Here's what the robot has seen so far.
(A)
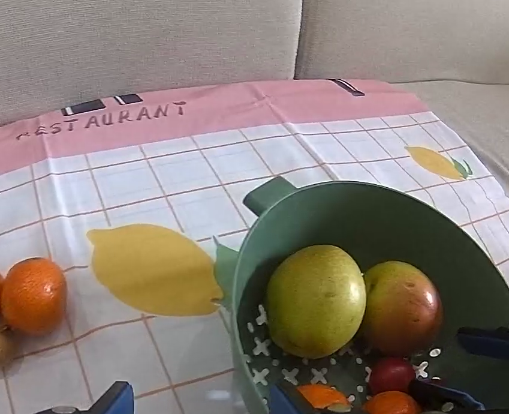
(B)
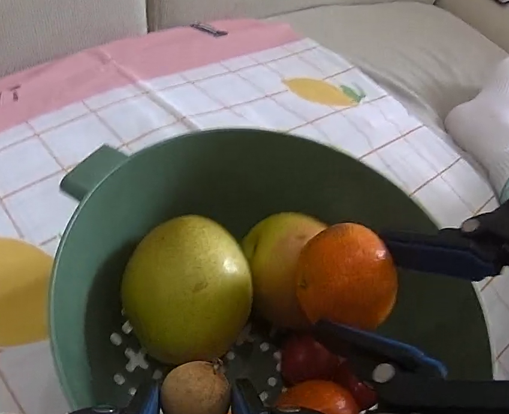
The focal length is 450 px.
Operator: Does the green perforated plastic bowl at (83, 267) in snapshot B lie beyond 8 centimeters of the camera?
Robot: Yes.
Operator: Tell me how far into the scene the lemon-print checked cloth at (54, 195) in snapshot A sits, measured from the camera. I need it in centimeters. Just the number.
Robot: 32.7
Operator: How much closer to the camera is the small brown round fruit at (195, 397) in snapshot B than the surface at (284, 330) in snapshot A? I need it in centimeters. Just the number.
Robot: 12.4
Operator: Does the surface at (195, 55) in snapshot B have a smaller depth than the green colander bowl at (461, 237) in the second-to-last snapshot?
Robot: No.
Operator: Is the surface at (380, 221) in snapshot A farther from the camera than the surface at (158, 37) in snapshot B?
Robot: No.
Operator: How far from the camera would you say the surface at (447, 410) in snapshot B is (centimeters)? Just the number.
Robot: 11.0
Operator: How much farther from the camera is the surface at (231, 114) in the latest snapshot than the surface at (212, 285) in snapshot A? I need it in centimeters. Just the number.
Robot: 6.7
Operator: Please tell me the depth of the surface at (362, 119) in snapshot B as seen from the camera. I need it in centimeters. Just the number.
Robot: 41.3
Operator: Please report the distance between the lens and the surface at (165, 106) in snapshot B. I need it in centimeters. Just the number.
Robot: 36.0
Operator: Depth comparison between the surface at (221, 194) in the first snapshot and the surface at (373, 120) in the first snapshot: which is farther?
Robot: surface at (373, 120) in the first snapshot
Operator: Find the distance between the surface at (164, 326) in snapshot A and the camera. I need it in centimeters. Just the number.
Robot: 27.5
